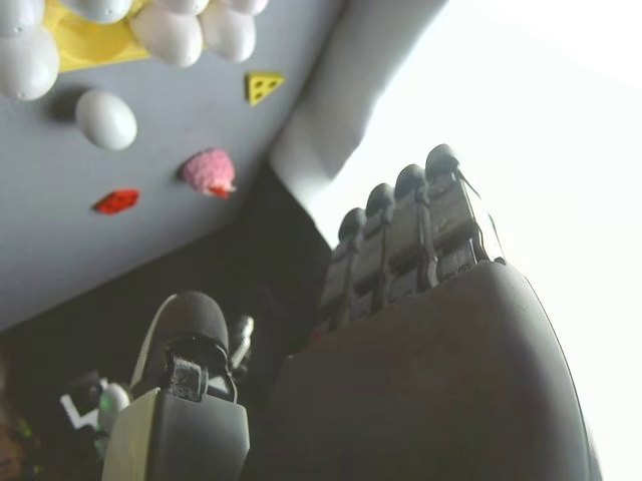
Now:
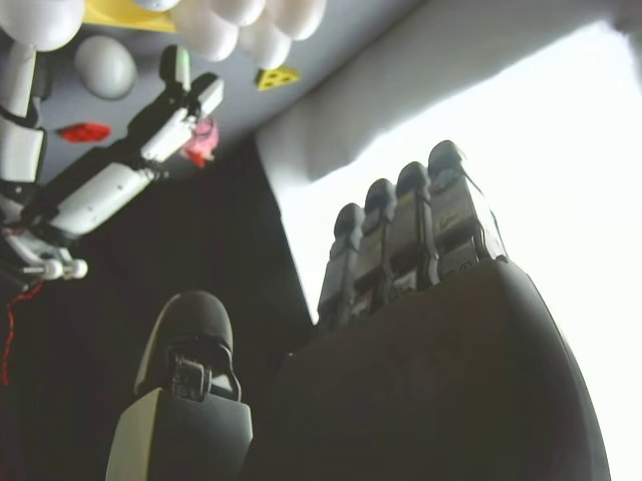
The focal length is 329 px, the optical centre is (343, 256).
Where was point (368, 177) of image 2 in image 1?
[384, 149]
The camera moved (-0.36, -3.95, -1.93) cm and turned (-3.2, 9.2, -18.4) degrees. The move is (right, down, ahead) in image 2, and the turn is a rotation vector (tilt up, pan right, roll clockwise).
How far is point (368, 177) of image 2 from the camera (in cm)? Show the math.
In image 1: (384, 149)
Lens distortion: small
With the camera's turn undone = (384, 149) rotated by (3.2, -9.2, 18.4) degrees = (367, 141)
Shift in y = 141 - 177 = -36 px
Pixels from centre = 141 - 256 = -115 px
Depth = (focal length · move down - pixels from centre · move ahead) / shift = (329 · (-3.95) - (-115) · (-1.93)) / (-36) = (-1299.55 - 221.95) / (-36) = -1521.5 / (-36) = 42.3 cm
